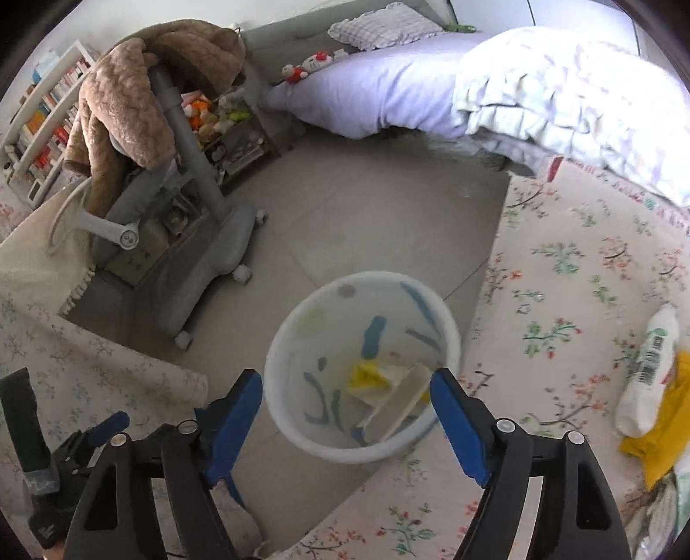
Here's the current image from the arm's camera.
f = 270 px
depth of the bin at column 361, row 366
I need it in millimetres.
343
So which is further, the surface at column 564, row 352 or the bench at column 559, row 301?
bench at column 559, row 301
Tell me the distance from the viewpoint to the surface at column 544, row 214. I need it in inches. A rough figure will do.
9
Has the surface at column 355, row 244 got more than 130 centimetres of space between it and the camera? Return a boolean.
False
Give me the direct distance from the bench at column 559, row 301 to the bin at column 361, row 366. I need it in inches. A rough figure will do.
10
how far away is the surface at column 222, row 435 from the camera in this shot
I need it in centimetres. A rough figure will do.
7
